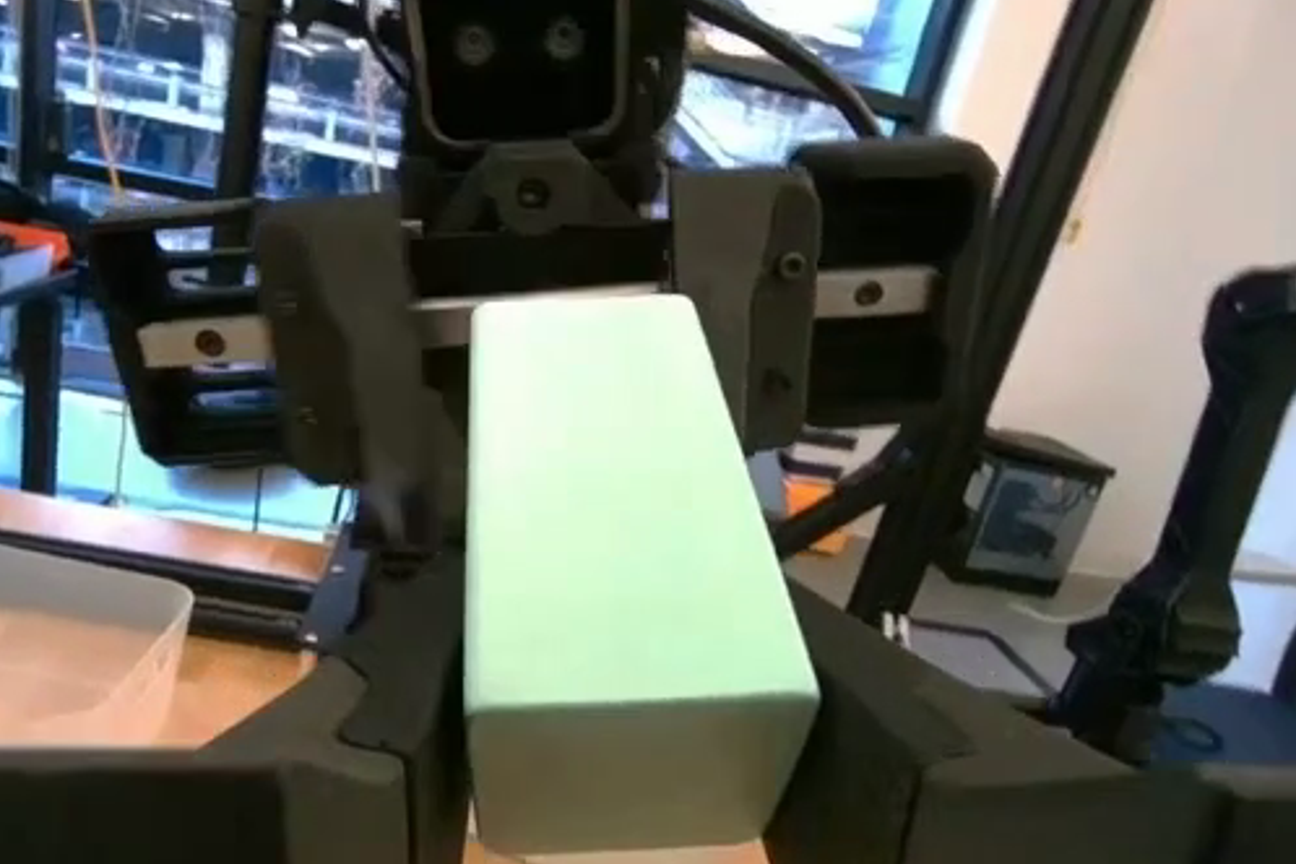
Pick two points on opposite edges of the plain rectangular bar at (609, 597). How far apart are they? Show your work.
True size ≈ 3.2 cm
Opposite edges: (467, 597), (787, 597)
Size in pixels = 787 − 467 = 320 px
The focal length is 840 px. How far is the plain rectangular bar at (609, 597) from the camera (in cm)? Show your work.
Distance = focal length × true size ÷ size in pixels = 840 × 3.2 ÷ 320 = 8.4 cm
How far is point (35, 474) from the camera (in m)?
2.15
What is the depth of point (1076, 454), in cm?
297.7
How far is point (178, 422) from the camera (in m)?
0.19
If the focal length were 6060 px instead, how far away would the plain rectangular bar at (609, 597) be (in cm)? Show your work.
Distance = focal length × true size ÷ size in pixels = 6060 × 3.2 ÷ 320 = 60.6 cm
